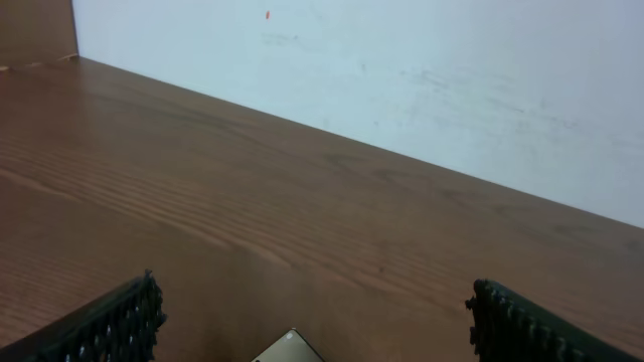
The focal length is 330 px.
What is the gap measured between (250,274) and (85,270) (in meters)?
0.131

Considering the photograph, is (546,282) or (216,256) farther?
(546,282)

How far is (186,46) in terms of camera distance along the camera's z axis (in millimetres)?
584

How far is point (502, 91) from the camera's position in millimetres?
544

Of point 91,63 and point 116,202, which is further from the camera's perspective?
point 91,63

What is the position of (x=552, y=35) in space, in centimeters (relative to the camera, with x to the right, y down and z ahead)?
(35.1, -22.4, 49.7)

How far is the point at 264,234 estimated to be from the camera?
0.348m

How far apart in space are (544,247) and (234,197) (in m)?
0.444

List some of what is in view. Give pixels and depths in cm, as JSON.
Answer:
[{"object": "white wall", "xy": [404, 69], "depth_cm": 55.1}]

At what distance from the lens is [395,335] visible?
0.286 metres

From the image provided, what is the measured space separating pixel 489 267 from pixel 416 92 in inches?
12.30

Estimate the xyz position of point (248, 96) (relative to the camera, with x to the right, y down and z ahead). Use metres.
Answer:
(-0.143, -0.160, 0.612)

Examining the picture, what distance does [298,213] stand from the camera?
39.3 cm

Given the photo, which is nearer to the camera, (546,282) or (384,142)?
(546,282)

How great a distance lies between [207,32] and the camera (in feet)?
1.863

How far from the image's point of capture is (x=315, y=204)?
1.370 ft

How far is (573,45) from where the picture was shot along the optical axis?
500 mm

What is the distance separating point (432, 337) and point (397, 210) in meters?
0.191
